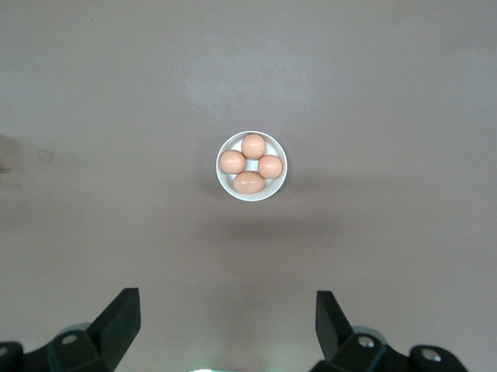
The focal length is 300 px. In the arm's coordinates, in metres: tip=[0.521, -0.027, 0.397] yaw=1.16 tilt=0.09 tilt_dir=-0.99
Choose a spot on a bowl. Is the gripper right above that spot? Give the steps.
Bowl: at (251, 194)
Going straight down, the gripper lands at: (252, 182)
Offset right in the picture ≈ -0.001 m
Offset up in the picture ≈ -0.021 m
Picture right, in the arm's axes = (cos(yaw), sin(yaw)) = (cos(1.16), sin(1.16)) = (0.399, 0.917)
Picture up, in the arm's axes = (-sin(yaw), cos(yaw)) = (-0.917, 0.399)
Move = offset right × picture right + offset up × picture up = -0.001 × (0.399, 0.917) + (-0.021) × (-0.917, 0.399) = (0.019, -0.009) m
Goal = tip + move = (0.521, -0.027) + (0.019, -0.009) = (0.540, -0.036) m
Distance to move = √(0.019² + (-0.009)²) = 0.021 m
Lined up (within 0.02 m)? 0.021 ≥ 0.02, so no
